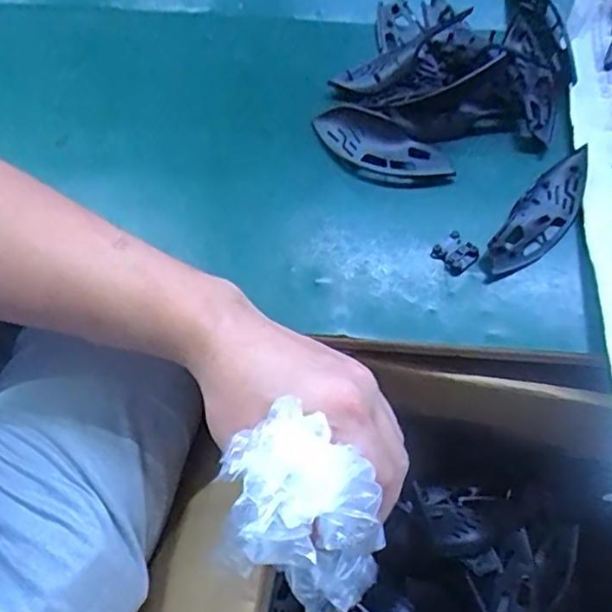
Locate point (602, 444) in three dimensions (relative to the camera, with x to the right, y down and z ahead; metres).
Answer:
(0.223, 0.104, 0.447)

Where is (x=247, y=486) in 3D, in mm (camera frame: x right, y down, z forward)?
(-27, 84, 277)

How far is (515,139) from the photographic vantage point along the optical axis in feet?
1.43

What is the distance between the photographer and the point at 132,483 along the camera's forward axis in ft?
1.33

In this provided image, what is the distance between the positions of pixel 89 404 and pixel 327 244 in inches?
7.77

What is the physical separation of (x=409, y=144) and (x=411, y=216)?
0.06m

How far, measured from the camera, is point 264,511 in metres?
0.27

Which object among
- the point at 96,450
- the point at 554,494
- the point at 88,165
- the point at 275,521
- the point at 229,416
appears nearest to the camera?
the point at 275,521

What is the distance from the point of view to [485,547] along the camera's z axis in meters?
0.44

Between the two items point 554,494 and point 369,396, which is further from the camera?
point 554,494

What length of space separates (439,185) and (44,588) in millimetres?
362

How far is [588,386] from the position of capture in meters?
0.38

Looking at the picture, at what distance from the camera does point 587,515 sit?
0.49 meters

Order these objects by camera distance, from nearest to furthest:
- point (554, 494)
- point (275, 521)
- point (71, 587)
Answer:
point (275, 521)
point (71, 587)
point (554, 494)

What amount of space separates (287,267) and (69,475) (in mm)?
200

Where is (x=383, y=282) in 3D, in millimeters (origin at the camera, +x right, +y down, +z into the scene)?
(50, -15, 390)

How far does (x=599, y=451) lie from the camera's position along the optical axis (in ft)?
1.49

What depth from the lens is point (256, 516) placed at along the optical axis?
27.2 cm

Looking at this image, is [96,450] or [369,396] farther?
[96,450]

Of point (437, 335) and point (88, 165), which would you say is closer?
point (437, 335)

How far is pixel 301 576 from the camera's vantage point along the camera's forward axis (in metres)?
0.31

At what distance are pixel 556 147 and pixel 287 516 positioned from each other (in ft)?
1.04

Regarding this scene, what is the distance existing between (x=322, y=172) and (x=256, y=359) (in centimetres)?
16.8
